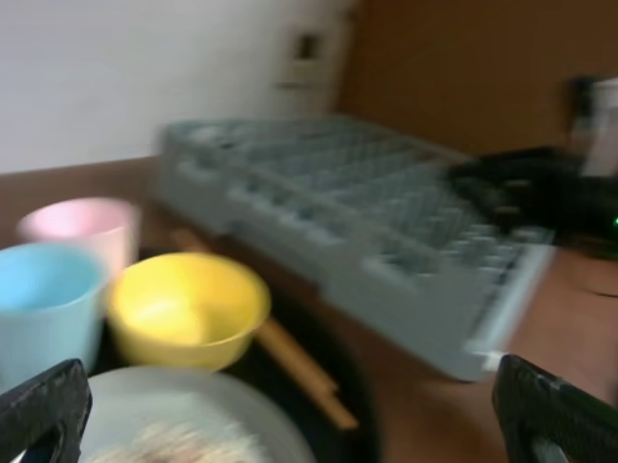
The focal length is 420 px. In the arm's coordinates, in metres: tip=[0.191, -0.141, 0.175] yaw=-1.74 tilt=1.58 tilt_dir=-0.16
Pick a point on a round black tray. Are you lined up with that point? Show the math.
Round black tray: pixel (328, 353)
Going straight down, the gripper lands: below the picture
Error right in the picture ~ 0.064 m
Error up in the picture ~ 0.217 m
Picture right, in the arm's axes = (cos(yaw), sin(yaw)) = (cos(-1.74), sin(-1.74)) = (-0.168, -0.986)
Picture up, in the arm's axes = (-sin(yaw), cos(yaw)) = (0.986, -0.168)
Move = error right * picture right + error up * picture up = 0.064 * (-0.168, -0.986) + 0.217 * (0.986, -0.168) = (0.203, -0.100) m
New position = tip + move = (0.191, -0.141) + (0.203, -0.100) = (0.394, -0.241) m
Length of the move = sqrt(0.203**2 + (-0.100)**2) = 0.226 m
Lined up (within 0.02 m)? 0.226 >= 0.02, so no
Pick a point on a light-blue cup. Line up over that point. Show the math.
Light-blue cup: pixel (26, 291)
Going straight down, the gripper lands: below the picture
Error right in the picture ~ -0.168 m
Error up in the picture ~ 0.173 m
Picture right, in the arm's axes = (cos(yaw), sin(yaw)) = (cos(-1.74), sin(-1.74)) = (-0.168, -0.986)
Picture up, in the arm's axes = (-sin(yaw), cos(yaw)) = (0.986, -0.168)
Move = error right * picture right + error up * picture up = -0.168 * (-0.168, -0.986) + 0.173 * (0.986, -0.168) = (0.199, 0.137) m
New position = tip + move = (0.191, -0.141) + (0.199, 0.137) = (0.390, -0.004) m
Length of the move = sqrt(0.199**2 + 0.137**2) = 0.242 m
Lined up before moving (within 0.02 m)? 0.242 >= 0.02, so no
